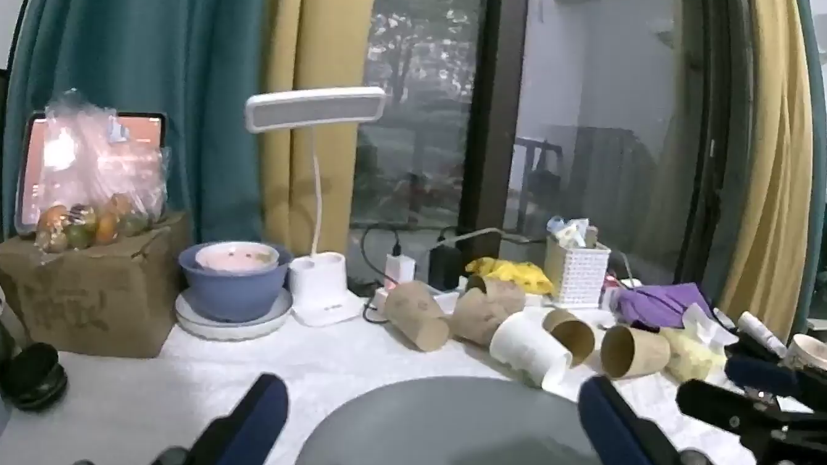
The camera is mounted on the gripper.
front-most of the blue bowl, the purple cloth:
blue bowl
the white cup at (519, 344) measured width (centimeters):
6
